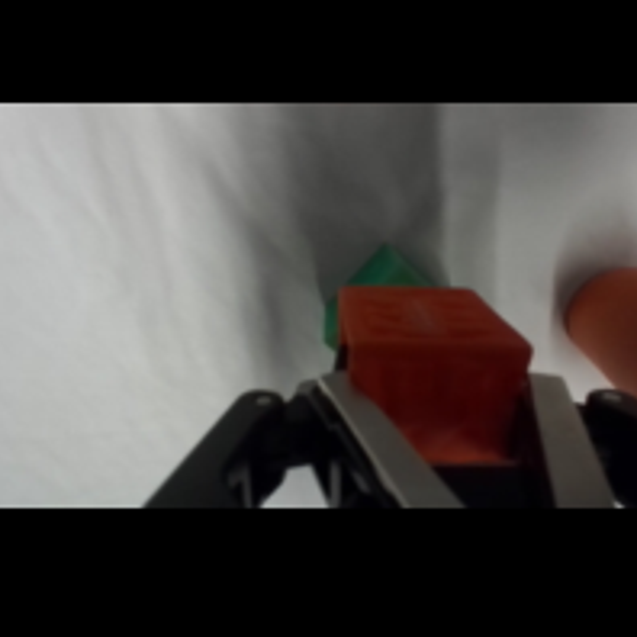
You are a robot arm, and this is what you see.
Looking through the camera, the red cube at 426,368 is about 4.1in away.
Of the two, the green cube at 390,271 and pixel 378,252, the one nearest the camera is the green cube at 390,271.
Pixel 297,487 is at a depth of 11.2in.
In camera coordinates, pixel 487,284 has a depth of 9.1in.
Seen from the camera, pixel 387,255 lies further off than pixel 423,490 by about 5.4in.
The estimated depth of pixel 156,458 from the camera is 11.0in.
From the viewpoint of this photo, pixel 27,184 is 8.6in away.
